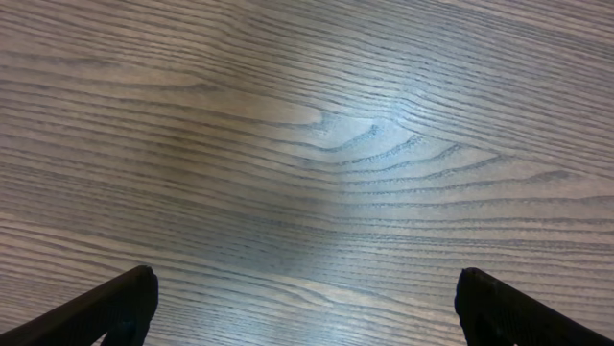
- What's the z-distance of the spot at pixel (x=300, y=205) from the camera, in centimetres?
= 22
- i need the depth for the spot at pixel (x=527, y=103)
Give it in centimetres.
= 22
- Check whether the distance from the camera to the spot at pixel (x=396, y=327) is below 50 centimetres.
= yes
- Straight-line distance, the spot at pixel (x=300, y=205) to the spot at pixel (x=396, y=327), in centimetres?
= 12
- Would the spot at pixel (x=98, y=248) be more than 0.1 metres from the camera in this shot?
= yes
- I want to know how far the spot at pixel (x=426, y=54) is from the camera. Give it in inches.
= 8
